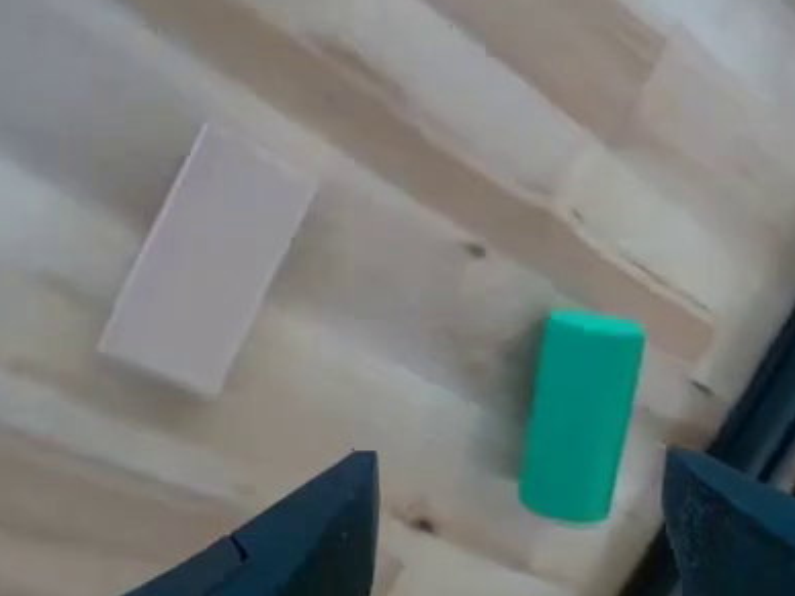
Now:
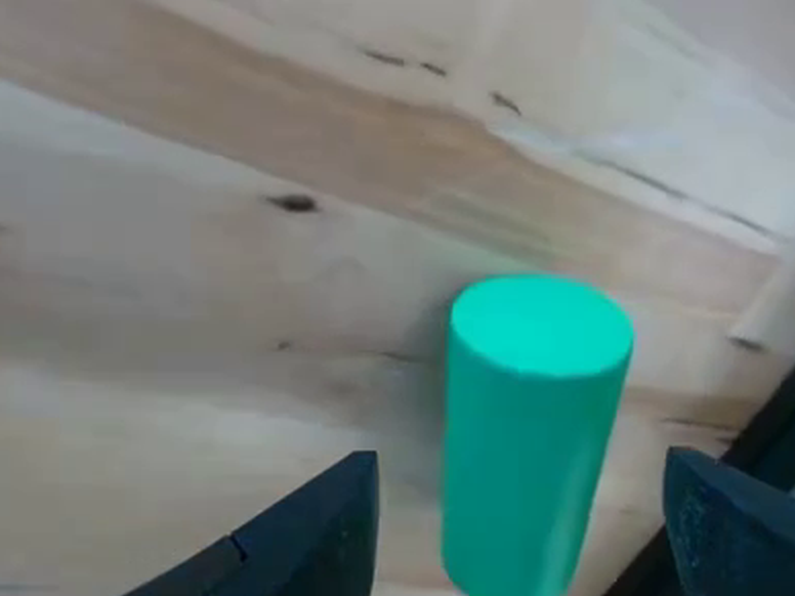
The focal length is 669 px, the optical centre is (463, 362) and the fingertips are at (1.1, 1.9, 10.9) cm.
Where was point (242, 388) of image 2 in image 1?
[420, 359]
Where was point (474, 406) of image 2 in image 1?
[557, 364]
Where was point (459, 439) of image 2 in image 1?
[543, 406]
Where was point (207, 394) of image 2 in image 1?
[402, 358]
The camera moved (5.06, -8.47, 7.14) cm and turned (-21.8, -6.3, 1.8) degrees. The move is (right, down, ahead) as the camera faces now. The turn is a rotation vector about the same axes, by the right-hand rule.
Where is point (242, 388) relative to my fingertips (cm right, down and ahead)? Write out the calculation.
Match in image 1: (420, 359)
Lens distortion: small
With the camera's turn undone = (420, 359) rotated by (21.8, 6.3, -1.8) degrees = (490, 91)
Disparity in y = 91 - 388 = -297 px
Pixels from centre = 91 - 362 = -271 px
Depth = (focal length * move down - pixels from centre * move ahead) / disparity = (669 * (-8.47) - (-271) * 7.14) / (-297) = (-5666.43 - (-1934.94)) / (-297) = -3731.49 / (-297) = 12.6 cm
Right of the camera = (x - centre x) * depth / focal length = (242 - 463) * 12.6 / 669 = -4.2 cm
Down from the camera = (y - centre y) * depth / focal length = (388 - 362) * 12.6 / 669 = 0.5 cm
Offset = (right, down, depth) - fingertips = (-4.2, 0.5, 12.6) - (1.1, 1.9, 10.9) = (-5.3, -1.4, 1.7) cm
Between the fingers? no
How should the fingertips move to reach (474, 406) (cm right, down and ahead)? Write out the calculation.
Match in image 1: (557, 364)
Lens distortion: small
With the camera's turn undone = (557, 364) rotated by (21.8, 6.3, -1.8) degrees = (641, 89)
Disparity in y = 89 - 406 = -317 px
Pixels from centre = 89 - 362 = -273 px
Depth = (focal length * move down - pixels from centre * move ahead) / disparity = (669 * (-8.47) - (-273) * 7.14) / (-317) = (-5666.43 - (-1949.22)) / (-317) = -3717.21 / (-317) = 11.7 cm
Right of the camera = (x - centre x) * depth / focal length = (474 - 463) * 11.7 / 669 = 0.2 cm
Down from the camera = (y - centre y) * depth / focal length = (406 - 362) * 11.7 / 669 = 0.8 cm
Offset = (right, down, depth) - fingertips = (0.2, 0.8, 11.7) - (1.1, 1.9, 10.9) = (-0.9, -1.1, 0.8) cm
Between the fingers? maybe
